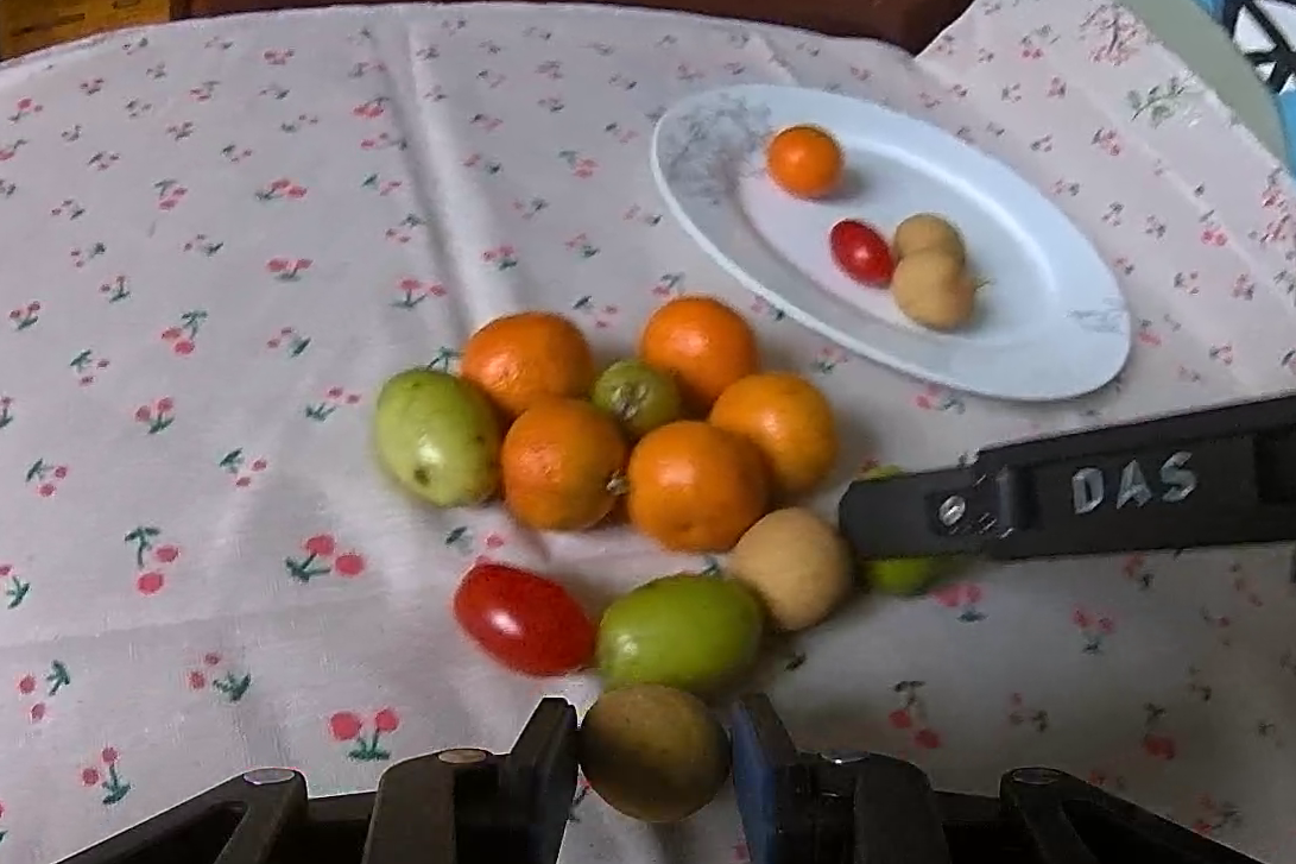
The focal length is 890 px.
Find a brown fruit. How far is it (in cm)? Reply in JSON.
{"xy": [656, 750], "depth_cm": 14.1}
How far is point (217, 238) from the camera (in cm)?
25.3
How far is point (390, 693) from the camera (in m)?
0.176
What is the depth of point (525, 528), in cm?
21.0
